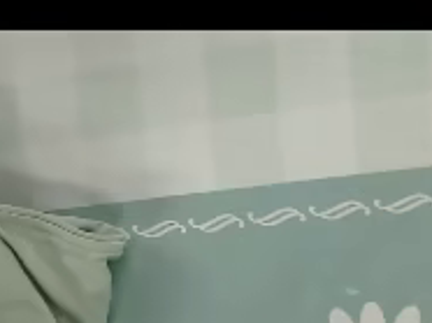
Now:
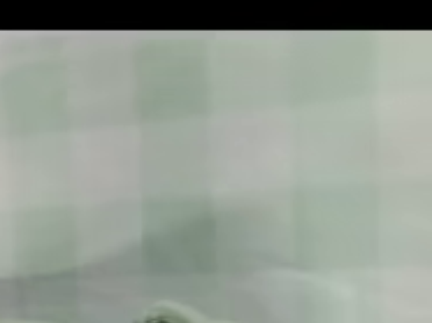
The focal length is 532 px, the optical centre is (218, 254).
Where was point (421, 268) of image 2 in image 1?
[308, 106]
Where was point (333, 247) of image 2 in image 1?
[236, 97]
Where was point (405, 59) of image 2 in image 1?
out of view
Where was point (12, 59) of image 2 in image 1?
out of view
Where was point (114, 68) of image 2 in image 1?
out of view
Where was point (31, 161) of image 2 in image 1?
out of view
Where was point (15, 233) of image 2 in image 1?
out of view
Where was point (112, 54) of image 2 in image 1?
out of view
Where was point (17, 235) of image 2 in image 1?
out of view
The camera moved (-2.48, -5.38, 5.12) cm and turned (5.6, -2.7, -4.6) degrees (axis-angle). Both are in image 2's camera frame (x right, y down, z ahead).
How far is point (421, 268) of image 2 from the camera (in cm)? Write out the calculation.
In image 1: (308, 106)
Lens distortion: small
Without the rotation = (308, 106) rotated by (-5.6, 2.7, 4.6) degrees = (341, 168)
Parallax in y = 168 − 268 = -100 px
Pixels from centre = 168 − 254 = -86 px
Depth = (focal length × move down − pixels from centre × move ahead) / parallax = (532 × (-5.38) − (-86) × 5.12) / (-100) = (-2862.16 − (-440.32)) / (-100) = -2421.84 / (-100) = 24.2 cm
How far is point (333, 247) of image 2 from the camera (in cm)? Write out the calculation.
In image 1: (236, 97)
Lens distortion: small
Without the rotation = (236, 97) rotated by (-5.6, 2.7, 4.6) degrees = (271, 155)
Parallax in y = 155 − 247 = -92 px
Pixels from centre = 155 − 254 = -99 px
Depth = (focal length × move down − pixels from centre × move ahead) / parallax = (532 × (-5.38) − (-99) × 5.12) / (-92) = (-2862.16 − (-506.88)) / (-92) = -2355.28 / (-92) = 25.6 cm
